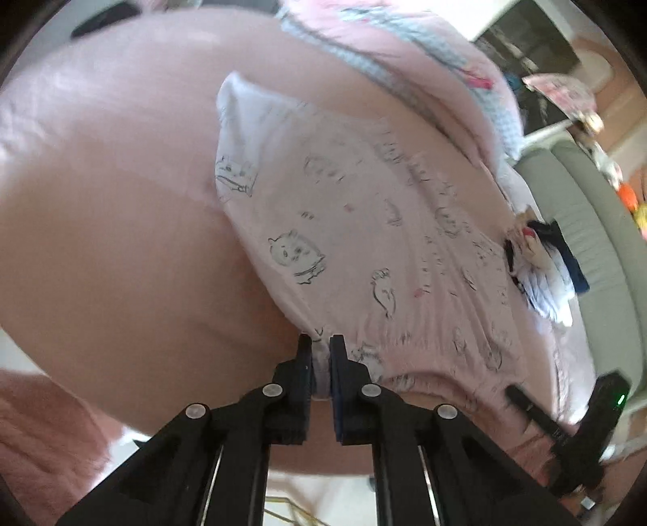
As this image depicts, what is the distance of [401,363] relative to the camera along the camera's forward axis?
5.42 inches

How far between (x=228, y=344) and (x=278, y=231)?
68 mm

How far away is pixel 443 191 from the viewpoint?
300 mm

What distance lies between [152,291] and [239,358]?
2.25 inches

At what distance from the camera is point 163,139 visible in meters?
0.138

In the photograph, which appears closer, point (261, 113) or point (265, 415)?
point (265, 415)

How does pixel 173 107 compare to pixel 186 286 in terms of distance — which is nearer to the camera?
pixel 186 286

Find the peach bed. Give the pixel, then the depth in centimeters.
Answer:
(121,243), 10.3 centimeters

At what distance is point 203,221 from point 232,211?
0.023 m

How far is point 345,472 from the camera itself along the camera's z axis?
11.5 cm

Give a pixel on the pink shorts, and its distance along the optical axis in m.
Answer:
(364,251), 0.165 m

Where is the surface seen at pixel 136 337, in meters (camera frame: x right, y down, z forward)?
(-0.090, 0.030, 0.093)

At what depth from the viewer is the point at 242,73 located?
22.2 centimetres

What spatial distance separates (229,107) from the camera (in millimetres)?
165

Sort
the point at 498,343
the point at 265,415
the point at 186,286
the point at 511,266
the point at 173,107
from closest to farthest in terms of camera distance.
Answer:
the point at 265,415 → the point at 186,286 → the point at 173,107 → the point at 498,343 → the point at 511,266

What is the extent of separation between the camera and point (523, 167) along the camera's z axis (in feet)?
3.445

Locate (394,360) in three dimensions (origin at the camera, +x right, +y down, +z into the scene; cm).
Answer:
(4.3, 5.1, 13.7)

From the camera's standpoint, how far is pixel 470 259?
25.4cm

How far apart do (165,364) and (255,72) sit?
0.334 metres
